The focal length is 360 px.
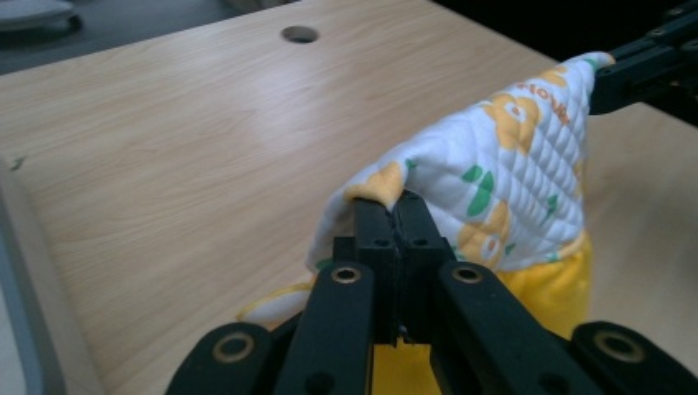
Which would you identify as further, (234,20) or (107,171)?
(234,20)

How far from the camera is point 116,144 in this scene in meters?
0.308

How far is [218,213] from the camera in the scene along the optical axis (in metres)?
0.271

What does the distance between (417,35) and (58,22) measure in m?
1.668

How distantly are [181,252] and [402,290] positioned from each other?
8.30 inches

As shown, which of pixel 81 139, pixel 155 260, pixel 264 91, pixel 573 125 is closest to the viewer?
pixel 573 125

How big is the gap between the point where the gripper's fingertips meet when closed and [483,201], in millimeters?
41

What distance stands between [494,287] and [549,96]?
0.416ft

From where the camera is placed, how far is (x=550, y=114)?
6.14 inches

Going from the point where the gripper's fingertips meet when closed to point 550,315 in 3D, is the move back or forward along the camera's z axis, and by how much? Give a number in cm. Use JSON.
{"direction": "forward", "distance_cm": 6.2}

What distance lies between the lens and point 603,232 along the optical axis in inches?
11.54

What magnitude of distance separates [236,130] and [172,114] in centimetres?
6.6

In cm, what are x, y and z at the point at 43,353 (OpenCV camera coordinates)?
(-10.6, 5.4, 12.3)

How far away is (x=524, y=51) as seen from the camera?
492 millimetres

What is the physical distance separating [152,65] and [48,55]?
1.363m

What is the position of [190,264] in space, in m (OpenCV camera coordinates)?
(-0.108, 0.045, 0.242)

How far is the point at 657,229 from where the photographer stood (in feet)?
0.987

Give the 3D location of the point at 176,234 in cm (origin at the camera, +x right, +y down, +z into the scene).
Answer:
(-12.4, 2.6, 25.6)

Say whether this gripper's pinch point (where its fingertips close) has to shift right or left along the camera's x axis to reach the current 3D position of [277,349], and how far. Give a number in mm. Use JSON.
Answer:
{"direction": "left", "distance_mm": 22}

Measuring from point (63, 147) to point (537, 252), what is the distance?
1.191 ft

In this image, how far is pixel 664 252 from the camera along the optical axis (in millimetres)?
285

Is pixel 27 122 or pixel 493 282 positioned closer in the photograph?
pixel 493 282

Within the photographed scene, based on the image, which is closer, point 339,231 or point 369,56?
point 339,231

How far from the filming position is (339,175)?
1.011 feet

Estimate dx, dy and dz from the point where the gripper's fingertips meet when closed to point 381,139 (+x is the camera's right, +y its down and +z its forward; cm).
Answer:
(2.1, -6.4, 23.1)

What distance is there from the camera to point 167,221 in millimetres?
263

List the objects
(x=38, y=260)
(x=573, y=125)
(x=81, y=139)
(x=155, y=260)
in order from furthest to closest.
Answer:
(x=81, y=139) > (x=155, y=260) > (x=38, y=260) > (x=573, y=125)
